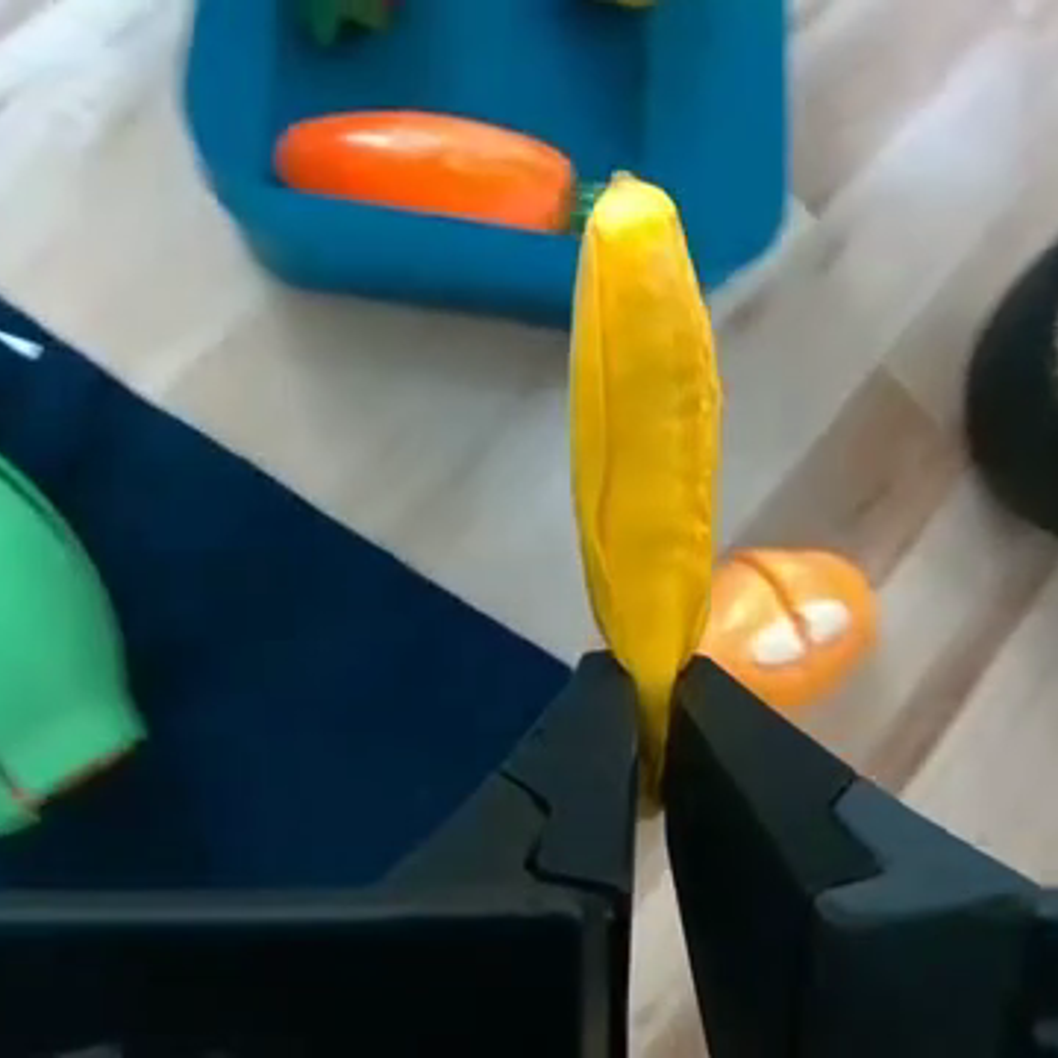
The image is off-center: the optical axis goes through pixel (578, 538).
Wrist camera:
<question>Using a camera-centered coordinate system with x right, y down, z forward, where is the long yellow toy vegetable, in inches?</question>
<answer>(0.3, -0.6, 3.8)</answer>
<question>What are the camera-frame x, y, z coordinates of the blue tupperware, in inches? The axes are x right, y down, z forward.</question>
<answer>(0.8, -5.1, 10.7)</answer>
